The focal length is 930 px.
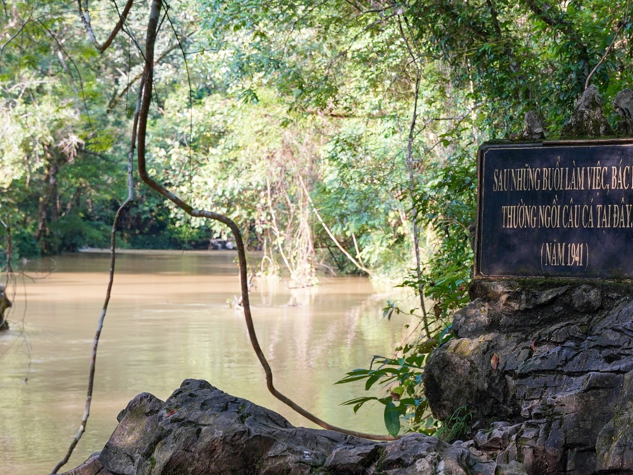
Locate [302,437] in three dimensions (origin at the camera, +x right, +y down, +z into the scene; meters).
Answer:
(-0.06, 0.80, 3.69)

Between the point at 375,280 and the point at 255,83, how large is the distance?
730 centimetres

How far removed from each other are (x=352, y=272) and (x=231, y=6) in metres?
15.0

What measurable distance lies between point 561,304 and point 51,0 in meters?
3.78

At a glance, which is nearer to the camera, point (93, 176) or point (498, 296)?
point (498, 296)

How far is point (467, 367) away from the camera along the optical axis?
18.2 ft

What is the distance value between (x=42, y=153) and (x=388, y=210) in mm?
13510

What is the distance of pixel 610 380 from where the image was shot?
16.4ft

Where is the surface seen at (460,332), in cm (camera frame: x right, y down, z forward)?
(92, 61, 586)

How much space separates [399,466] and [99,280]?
22385 mm

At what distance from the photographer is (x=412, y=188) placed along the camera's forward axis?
8646 millimetres

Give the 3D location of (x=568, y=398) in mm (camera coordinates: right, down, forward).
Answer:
(1385, 884, 4980)

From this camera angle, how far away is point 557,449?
4923mm

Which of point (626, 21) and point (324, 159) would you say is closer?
point (626, 21)

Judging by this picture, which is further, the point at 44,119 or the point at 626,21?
the point at 44,119

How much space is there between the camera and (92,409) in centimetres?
918

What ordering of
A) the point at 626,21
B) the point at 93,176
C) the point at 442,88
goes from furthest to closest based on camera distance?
1. the point at 93,176
2. the point at 442,88
3. the point at 626,21

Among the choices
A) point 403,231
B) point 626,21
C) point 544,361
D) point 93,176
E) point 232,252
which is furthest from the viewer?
point 232,252

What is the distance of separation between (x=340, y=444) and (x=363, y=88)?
12520 millimetres

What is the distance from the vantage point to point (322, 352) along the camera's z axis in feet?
42.2

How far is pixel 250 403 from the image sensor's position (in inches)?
154

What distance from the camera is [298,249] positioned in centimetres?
2320

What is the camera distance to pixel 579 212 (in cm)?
553
